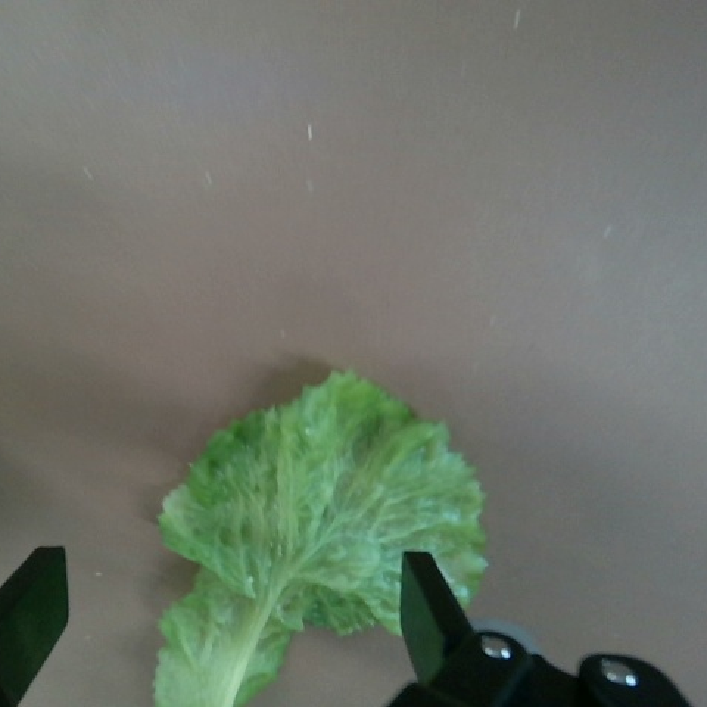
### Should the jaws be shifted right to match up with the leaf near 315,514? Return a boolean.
true

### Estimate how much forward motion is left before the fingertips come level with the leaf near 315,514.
Looks like 0.050 m.

